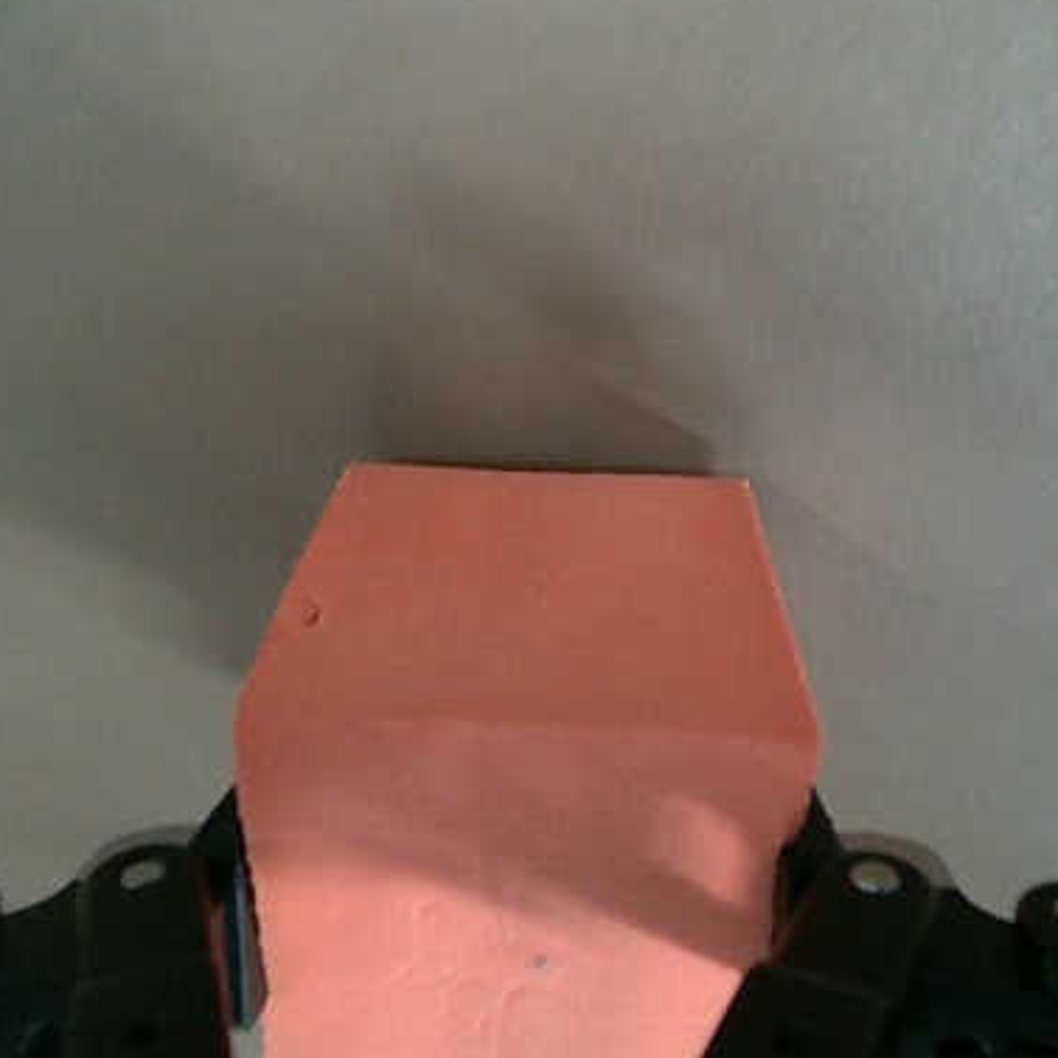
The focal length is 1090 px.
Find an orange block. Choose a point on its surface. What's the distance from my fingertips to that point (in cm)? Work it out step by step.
Where the fingertips would meet: pixel (532, 807), depth ≈ 16.4 cm
Orange block: pixel (526, 719), depth ≈ 10.8 cm
Ahead = object depth - fingertip depth = 10.8 - 16.4 = -5.6 cm
Right of the fingertips ≈ 0.3 cm
Down from the fingertips ≈ -3.0 cm
Total distance = sqrt(ahead^2 + right^2 + down^2) = sqrt((-5.6)^2 + 0.3^2 + (-3.0)^2) = 6.4 cm
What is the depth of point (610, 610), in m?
0.127
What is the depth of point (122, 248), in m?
0.162
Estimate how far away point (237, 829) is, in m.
0.126
